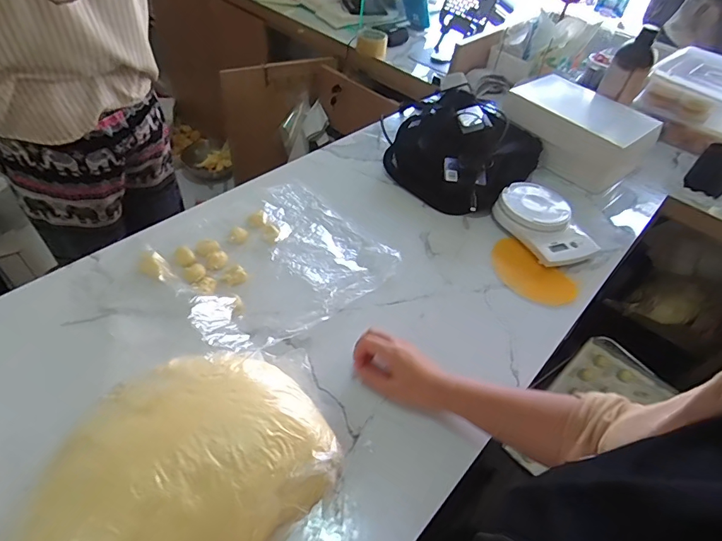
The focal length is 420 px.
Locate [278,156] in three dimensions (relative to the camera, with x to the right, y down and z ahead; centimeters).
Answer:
(-29.7, -41.3, 152.9)

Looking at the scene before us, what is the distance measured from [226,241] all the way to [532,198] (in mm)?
550

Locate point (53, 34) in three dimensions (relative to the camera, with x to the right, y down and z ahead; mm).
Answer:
(-486, -374, 671)

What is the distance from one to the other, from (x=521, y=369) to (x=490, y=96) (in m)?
0.879

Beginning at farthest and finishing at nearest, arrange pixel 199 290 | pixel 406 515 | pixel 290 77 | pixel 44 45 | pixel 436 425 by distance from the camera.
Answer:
pixel 290 77 → pixel 44 45 → pixel 199 290 → pixel 436 425 → pixel 406 515

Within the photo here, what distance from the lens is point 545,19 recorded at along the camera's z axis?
1186mm

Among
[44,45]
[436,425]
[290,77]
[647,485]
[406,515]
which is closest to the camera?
[647,485]

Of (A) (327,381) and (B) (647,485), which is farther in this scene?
(A) (327,381)

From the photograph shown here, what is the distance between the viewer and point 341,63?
1393 mm

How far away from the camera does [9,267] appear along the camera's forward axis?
1699 millimetres

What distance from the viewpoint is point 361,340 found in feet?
1.762

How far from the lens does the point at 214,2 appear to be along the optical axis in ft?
4.827

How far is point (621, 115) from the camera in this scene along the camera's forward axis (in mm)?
957

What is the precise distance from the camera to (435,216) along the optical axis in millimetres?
798

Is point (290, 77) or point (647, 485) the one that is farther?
point (290, 77)

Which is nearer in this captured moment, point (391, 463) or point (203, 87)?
point (391, 463)

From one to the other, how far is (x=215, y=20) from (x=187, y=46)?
0.172m

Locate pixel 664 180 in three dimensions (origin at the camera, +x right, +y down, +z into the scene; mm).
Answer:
(724, -215, 1013)

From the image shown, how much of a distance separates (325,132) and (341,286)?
0.936m

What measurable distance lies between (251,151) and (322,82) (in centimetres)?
36.1

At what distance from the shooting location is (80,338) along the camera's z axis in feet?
1.827

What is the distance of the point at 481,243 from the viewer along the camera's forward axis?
75.4 cm

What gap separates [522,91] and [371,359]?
838 millimetres
